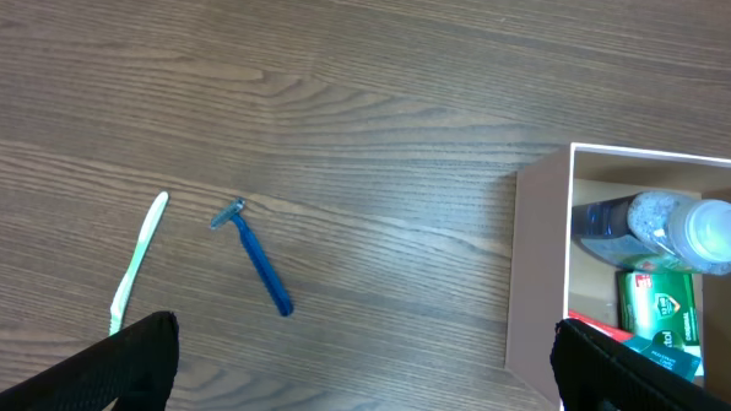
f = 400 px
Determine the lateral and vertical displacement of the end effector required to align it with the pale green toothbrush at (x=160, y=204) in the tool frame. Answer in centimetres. 19.6 cm left / 10.2 cm down
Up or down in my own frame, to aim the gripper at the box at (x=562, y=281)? down
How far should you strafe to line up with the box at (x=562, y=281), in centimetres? 13.2 cm right
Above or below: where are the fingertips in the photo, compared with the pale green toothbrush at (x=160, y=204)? below
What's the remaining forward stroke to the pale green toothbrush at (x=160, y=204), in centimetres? 25.7 cm
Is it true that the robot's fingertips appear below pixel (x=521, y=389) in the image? no
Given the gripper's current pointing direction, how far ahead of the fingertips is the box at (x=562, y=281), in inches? 5.7 in
